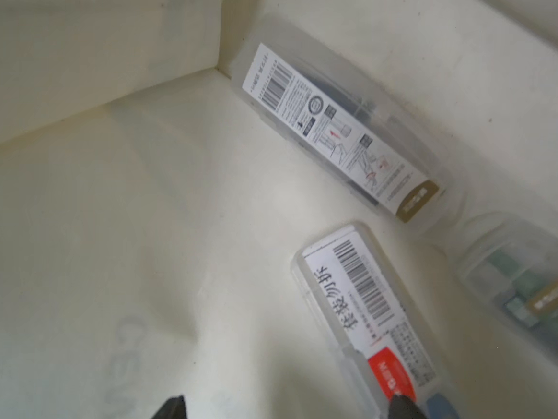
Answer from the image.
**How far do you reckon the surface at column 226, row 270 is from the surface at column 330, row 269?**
Around 0.047 metres

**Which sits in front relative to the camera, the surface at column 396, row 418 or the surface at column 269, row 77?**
The surface at column 396, row 418

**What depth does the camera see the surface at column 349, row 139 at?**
Around 0.152 metres

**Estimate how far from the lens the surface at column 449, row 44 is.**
Around 0.130 metres

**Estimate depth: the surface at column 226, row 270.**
Around 0.142 metres

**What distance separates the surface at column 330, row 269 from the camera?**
Around 0.146 metres

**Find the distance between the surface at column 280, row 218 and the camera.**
Around 0.149 metres

